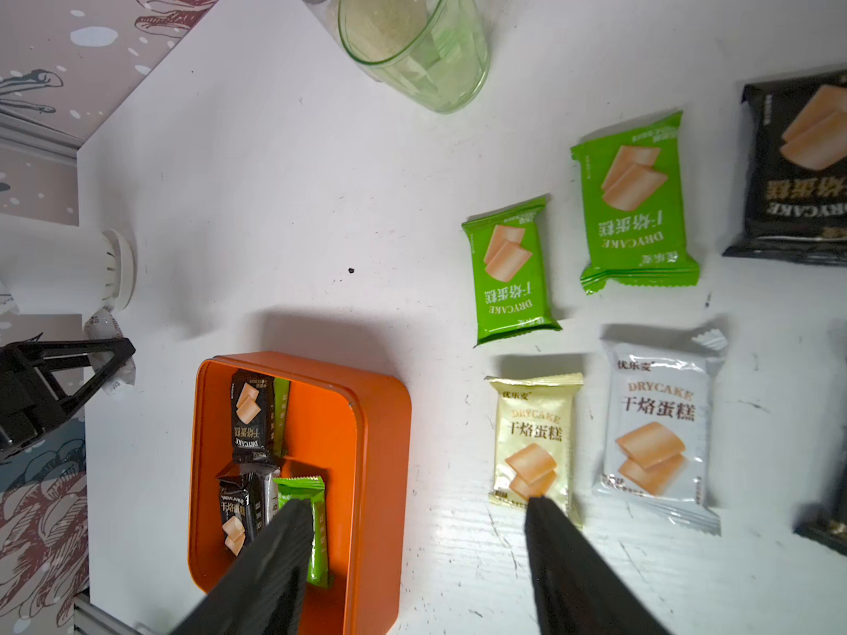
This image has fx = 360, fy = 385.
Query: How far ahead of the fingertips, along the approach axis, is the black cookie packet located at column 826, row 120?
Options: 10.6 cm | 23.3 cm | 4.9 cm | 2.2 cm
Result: 10.6 cm
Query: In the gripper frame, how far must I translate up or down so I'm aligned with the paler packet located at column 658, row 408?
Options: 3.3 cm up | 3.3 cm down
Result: 3.3 cm down
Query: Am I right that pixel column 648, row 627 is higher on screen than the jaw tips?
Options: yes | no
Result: no
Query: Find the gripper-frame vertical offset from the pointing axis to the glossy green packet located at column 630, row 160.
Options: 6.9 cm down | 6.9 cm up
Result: 6.9 cm up
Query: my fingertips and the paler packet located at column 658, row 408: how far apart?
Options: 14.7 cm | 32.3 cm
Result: 14.7 cm
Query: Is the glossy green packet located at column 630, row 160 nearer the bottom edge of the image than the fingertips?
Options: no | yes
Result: no
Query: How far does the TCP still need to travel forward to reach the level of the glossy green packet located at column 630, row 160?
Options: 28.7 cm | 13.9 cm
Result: 13.9 cm
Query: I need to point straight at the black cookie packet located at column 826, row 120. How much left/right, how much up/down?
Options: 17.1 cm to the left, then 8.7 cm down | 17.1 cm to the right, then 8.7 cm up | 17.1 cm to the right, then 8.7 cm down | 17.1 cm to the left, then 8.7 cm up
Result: 17.1 cm to the right, then 8.7 cm up
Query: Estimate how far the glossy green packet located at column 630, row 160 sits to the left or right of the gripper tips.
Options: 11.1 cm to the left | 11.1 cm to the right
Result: 11.1 cm to the right
